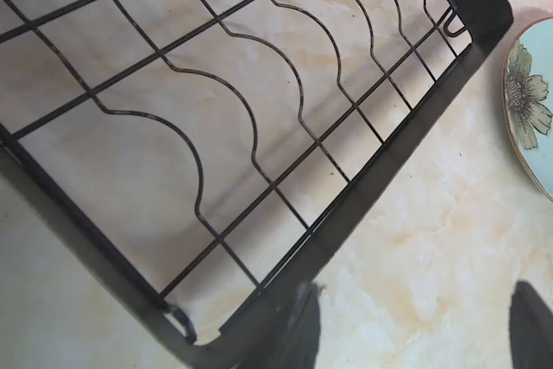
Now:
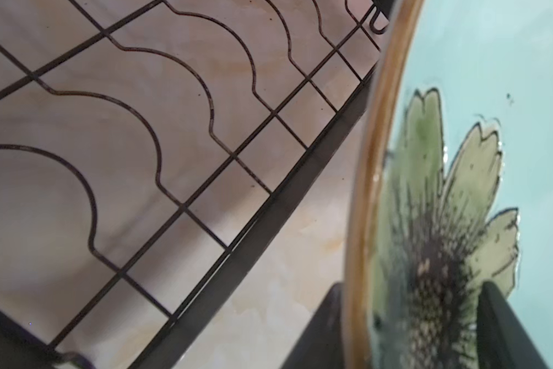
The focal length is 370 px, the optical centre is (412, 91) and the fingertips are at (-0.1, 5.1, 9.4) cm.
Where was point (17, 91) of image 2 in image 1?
[147, 65]
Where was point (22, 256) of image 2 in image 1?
[142, 212]
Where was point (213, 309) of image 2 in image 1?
[295, 283]
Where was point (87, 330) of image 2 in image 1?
[186, 286]
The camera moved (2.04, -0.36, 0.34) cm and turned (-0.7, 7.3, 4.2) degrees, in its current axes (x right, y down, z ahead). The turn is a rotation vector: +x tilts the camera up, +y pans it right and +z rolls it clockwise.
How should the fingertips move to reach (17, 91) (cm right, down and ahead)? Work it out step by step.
In image 1: (147, 65)
Lens distortion: small
With the camera's turn undone = (147, 65) rotated by (0.7, -7.3, -4.2) degrees = (66, 81)
Shift in x = 66 - 17 = 49 px
Pixels from centre = 66 - 412 = -346 px
Depth = (focal length * move right - pixels from centre * move ahead) / shift = (370 * 2.04 - (-346) * 0.34) / 49 = (754.8 - (-117.64)) / 49 = 872.44 / 49 = 17.8 cm
Right of the camera = (x - centre x) * depth / focal length = (17 - 412) * 17.8 / 370 = -19.0 cm
Down from the camera = (y - centre y) * depth / focal length = (91 - 91) * 17.8 / 370 = 0.0 cm
From the fingertips = (right, down, depth) - fingertips = (-19.0, 0.0, 17.8) - (-0.1, 5.1, 9.4) = (-18.9, -5.1, 8.4) cm
Is that point where the fingertips would close? no
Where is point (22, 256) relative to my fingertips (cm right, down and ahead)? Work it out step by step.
In image 1: (142, 212)
Lens distortion: small
With the camera's turn undone = (142, 212) rotated by (0.7, -7.3, -4.2) degrees = (74, 243)
Shift in x = 74 - 22 = 52 px
Pixels from centre = 74 - 412 = -338 px
Depth = (focal length * move right - pixels from centre * move ahead) / shift = (370 * 2.04 - (-338) * 0.34) / 52 = (754.8 - (-114.92)) / 52 = 869.72 / 52 = 16.7 cm
Right of the camera: about -17.6 cm
Down from the camera: about 7.0 cm
From the fingertips = (right, down, depth) - fingertips = (-17.6, 7.0, 16.7) - (-0.1, 5.1, 9.4) = (-17.5, 1.9, 7.3) cm
Is that point where the fingertips would close? no
